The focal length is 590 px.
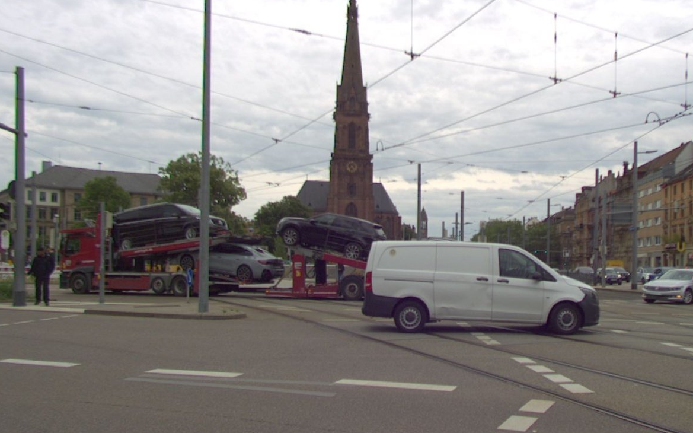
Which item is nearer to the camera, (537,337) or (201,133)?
(537,337)

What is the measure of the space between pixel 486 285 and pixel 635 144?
94.6 ft

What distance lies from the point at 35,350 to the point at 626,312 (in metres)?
15.8

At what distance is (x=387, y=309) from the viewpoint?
11897 mm

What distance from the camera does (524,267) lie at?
38.3 ft

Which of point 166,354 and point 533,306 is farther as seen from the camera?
point 533,306

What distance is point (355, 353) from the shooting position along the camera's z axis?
904 centimetres

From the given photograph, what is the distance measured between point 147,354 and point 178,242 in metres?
17.3

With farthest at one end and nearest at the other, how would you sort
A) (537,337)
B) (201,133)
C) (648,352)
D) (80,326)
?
(201,133) → (80,326) → (537,337) → (648,352)

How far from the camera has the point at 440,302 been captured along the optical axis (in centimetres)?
1168

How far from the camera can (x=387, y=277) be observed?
1188 cm

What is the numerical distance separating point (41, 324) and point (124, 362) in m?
6.87

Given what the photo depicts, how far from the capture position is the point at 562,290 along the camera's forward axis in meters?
11.6

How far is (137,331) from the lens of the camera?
1323 centimetres

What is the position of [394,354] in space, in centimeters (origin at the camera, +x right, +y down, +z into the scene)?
(76, 208, 903)

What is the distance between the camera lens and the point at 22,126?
65.7 feet

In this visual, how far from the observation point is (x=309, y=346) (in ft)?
33.3

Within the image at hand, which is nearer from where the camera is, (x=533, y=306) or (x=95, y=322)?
(x=533, y=306)

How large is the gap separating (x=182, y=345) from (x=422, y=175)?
26442mm

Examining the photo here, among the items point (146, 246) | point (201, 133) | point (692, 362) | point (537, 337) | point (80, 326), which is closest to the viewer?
point (692, 362)

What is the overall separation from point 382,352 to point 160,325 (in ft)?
22.6

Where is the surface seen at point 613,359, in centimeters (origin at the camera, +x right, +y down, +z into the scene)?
(387, 202, 809)

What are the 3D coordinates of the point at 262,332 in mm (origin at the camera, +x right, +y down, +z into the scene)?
(-1722, 2376, 12529)
